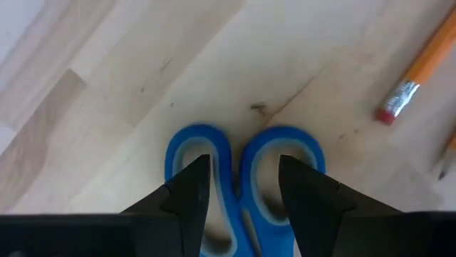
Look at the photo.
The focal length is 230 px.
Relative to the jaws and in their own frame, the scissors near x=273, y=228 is 11 mm to the right, 26 mm down and 13 mm back.
